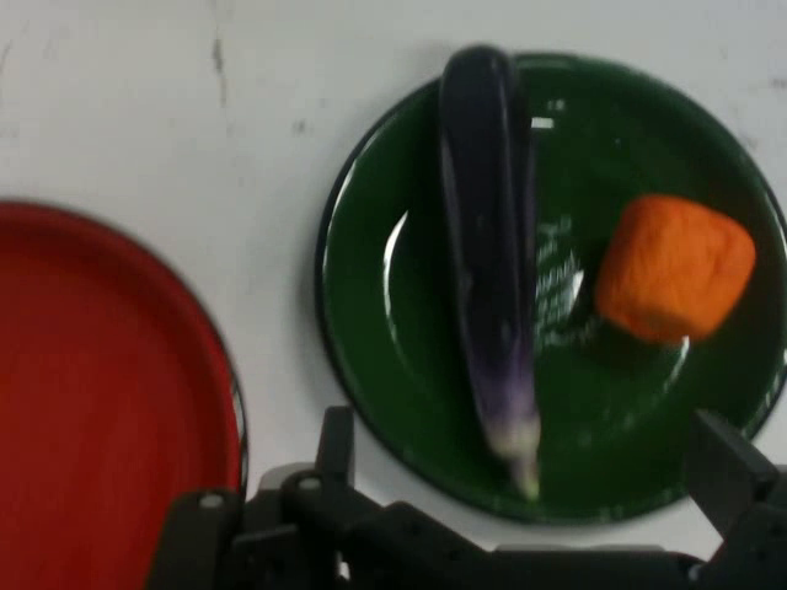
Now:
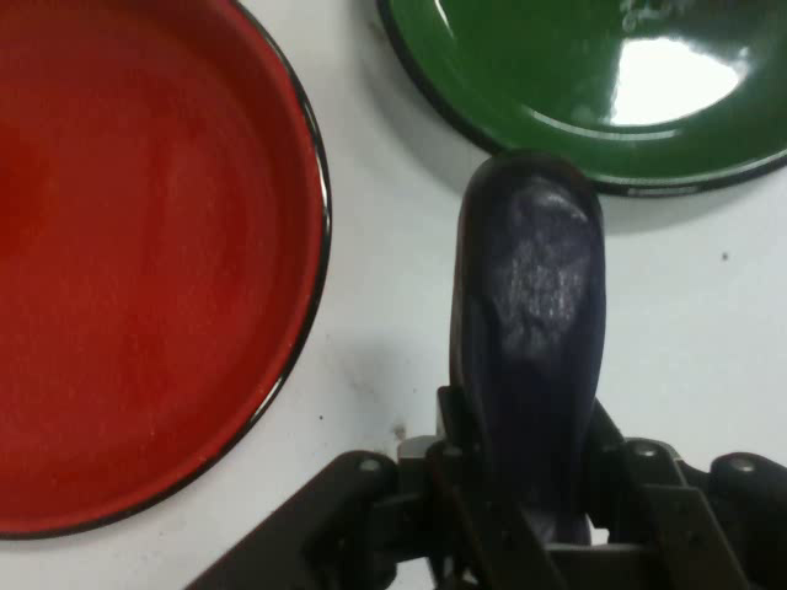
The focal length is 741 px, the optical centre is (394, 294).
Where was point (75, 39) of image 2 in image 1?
[49, 303]
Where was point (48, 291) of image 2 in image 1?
out of view
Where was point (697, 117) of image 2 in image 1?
[593, 447]
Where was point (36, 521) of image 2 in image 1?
out of view
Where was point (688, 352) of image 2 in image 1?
out of view
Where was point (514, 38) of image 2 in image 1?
[441, 352]
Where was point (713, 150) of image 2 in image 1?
[603, 485]
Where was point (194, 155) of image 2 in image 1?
[138, 421]
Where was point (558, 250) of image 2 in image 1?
out of view
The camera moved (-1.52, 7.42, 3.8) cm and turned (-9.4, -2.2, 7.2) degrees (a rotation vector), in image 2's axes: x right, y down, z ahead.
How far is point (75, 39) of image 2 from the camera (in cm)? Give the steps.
Same point in image 1: (49, 303)
Lens distortion: small
Without the rotation = (49, 303) rotated by (9.4, 2.2, -7.2) degrees = (77, 223)
Disparity in y = 223 - 39 = 184 px
Pixels from centre = 223 - 294 = -71 px
Depth = (focal length * move down - pixels from centre * move ahead) / disparity = (741 * 7.42 - (-71) * 3.8) / 184 = (5498.22 - (-269.8)) / 184 = 5768.02 / 184 = 31.3 cm
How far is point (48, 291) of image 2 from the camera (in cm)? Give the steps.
Same point in image 1: out of view, so can't triangulate
Depth by eye ~ 32.0 cm
